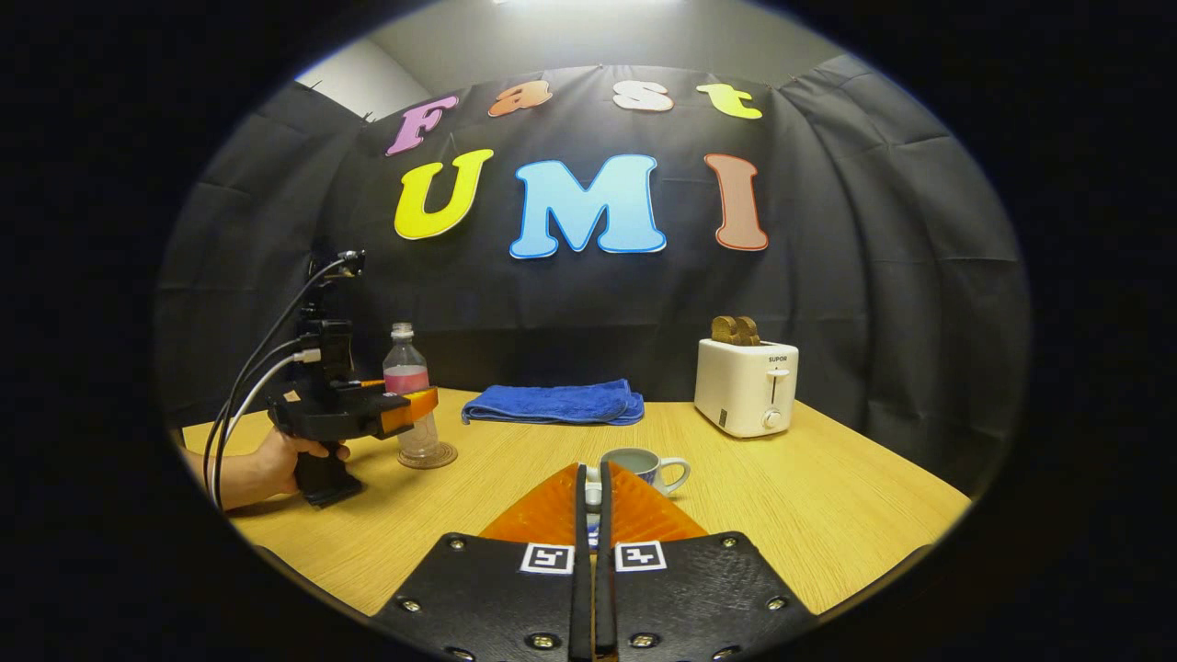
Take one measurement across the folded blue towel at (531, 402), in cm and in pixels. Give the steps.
True size ≈ 35.3 cm
Edges: (468, 402), (644, 402)
Apparent size = 644 - 468 = 176 px
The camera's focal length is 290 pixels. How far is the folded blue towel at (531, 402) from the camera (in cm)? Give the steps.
Distance from the camera = focal length · true size / apparent size = 290 · 35.3 / 176 = 58.2 cm
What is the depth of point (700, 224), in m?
0.60
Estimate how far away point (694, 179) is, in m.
0.59
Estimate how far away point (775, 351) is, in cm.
37.7
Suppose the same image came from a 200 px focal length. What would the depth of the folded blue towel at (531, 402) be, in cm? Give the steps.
Distance from the camera = focal length · true size / apparent size = 200 · 35.3 / 176 = 40.1 cm
